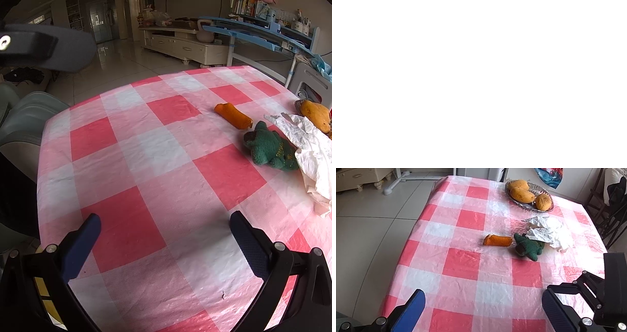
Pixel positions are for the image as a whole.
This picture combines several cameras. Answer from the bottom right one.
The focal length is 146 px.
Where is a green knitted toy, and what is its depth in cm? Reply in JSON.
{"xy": [527, 248], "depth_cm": 24.3}
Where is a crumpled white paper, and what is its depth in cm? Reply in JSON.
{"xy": [549, 233], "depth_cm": 24.1}
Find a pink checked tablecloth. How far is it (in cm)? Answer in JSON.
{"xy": [460, 266], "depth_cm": 23.0}
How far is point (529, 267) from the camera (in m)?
0.25
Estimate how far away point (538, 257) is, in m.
0.26
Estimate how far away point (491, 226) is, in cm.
29.8
